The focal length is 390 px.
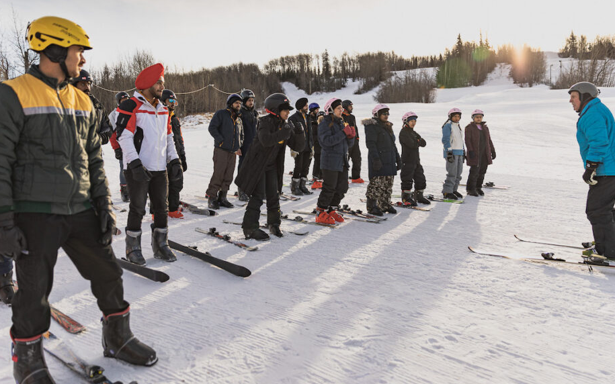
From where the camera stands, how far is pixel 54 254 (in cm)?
218

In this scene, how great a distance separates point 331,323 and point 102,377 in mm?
1648

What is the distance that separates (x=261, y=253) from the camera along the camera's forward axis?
16.2 feet

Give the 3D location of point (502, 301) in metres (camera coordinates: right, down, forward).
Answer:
(1.77, 1.00, 3.54)

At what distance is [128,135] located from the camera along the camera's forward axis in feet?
13.2

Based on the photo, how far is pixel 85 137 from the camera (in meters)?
2.36

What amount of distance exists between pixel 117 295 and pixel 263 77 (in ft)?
229

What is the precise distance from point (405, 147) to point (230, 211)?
366 centimetres

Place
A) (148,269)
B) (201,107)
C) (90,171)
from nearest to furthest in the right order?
1. (90,171)
2. (148,269)
3. (201,107)

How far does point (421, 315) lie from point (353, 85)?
70776mm

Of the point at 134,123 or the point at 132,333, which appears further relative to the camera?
the point at 134,123

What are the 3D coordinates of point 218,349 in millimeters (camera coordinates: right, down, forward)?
(-635, 1120, 2752)

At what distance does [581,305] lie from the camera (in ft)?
11.4

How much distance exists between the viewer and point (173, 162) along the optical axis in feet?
14.8

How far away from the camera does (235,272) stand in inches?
159

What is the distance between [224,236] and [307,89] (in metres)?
68.1

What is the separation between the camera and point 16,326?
214 cm

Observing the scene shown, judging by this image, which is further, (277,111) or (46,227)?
(277,111)

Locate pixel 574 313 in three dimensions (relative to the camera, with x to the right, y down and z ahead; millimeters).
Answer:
(2248, 1028, 3294)

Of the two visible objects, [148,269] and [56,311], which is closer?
[56,311]

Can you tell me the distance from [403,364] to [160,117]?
341cm

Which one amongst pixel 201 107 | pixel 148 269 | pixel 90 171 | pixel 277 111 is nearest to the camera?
pixel 90 171

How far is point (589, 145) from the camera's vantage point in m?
4.54
